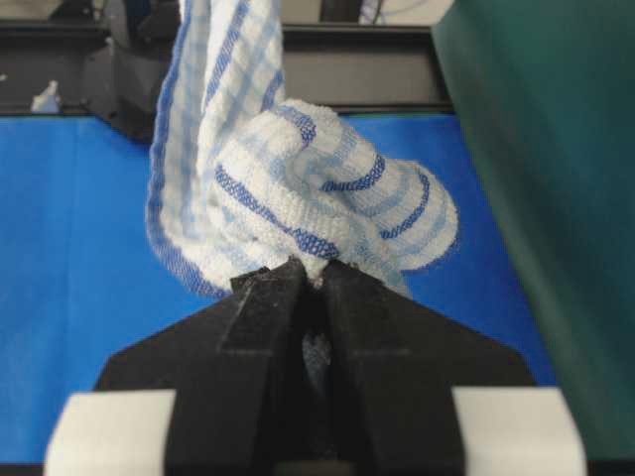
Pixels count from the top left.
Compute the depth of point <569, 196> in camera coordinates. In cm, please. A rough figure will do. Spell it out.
Fifty-five centimetres.
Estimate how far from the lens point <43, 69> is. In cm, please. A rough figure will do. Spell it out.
Seventy-three centimetres.
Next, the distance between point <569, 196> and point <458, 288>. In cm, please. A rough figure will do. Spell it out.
Thirteen centimetres.
